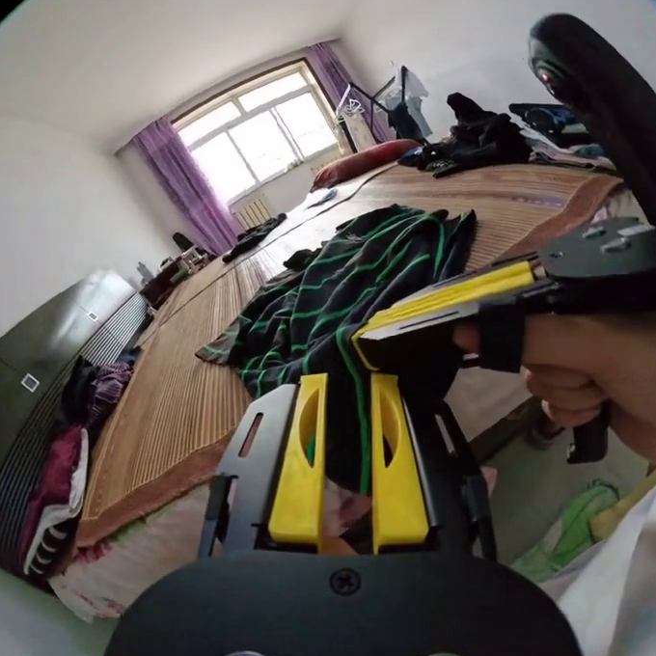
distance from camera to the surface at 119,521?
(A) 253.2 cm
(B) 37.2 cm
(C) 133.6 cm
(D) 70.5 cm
B
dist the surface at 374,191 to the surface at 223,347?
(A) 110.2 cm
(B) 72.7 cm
A
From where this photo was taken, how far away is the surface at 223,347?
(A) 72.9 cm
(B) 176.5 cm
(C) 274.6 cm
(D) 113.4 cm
A
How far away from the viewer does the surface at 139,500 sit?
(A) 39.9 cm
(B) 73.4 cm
A
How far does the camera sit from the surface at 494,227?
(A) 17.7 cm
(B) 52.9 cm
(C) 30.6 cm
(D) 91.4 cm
B
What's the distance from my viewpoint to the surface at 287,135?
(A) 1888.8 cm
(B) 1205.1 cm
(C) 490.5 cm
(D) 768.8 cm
C
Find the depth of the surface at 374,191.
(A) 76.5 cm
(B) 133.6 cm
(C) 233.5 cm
B
